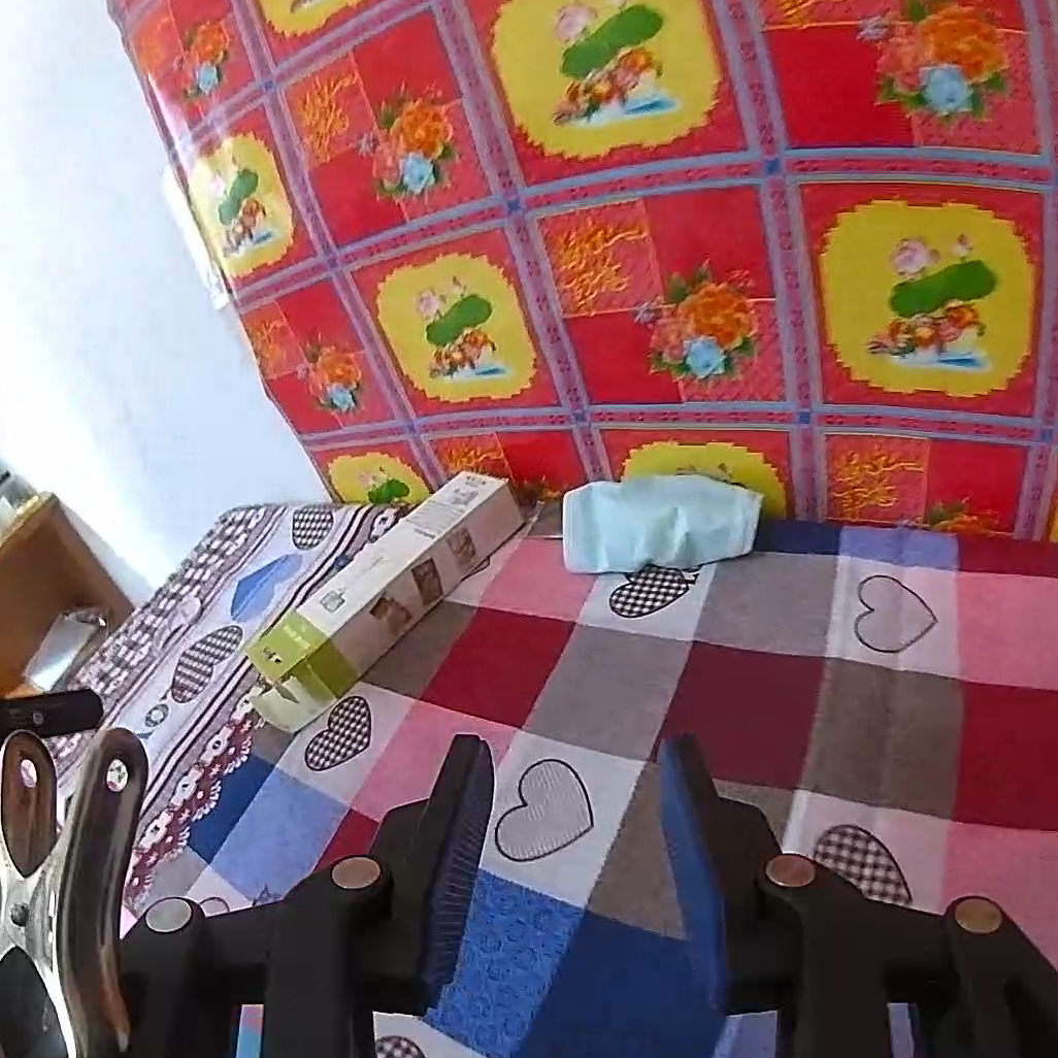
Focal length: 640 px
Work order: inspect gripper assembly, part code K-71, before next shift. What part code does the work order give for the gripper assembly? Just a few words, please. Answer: Part code K-71
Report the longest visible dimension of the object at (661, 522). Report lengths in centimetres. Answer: 12.5 centimetres.
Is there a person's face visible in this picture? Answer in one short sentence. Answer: No, there is no person's face visible.
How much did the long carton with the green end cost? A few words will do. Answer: Can't tell from the photo
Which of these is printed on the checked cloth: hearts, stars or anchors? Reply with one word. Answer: Hearts
